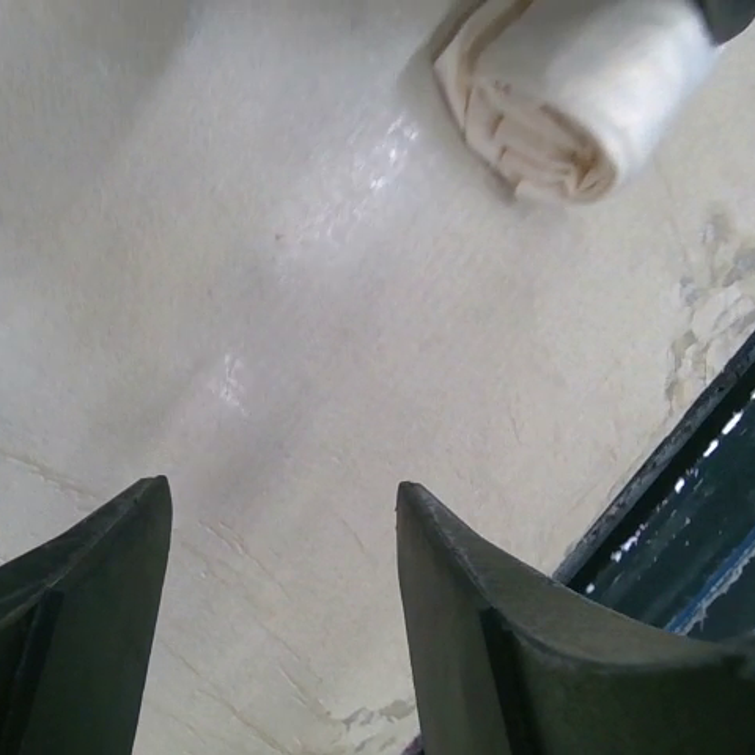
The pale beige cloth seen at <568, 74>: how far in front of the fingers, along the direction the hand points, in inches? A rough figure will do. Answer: Approximately 3 inches.
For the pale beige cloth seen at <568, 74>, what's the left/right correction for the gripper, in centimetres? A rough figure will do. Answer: Roughly 7 centimetres right for the pale beige cloth seen at <568, 74>.
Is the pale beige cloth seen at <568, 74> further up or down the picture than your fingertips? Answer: In the picture, the pale beige cloth seen at <568, 74> appears further up.
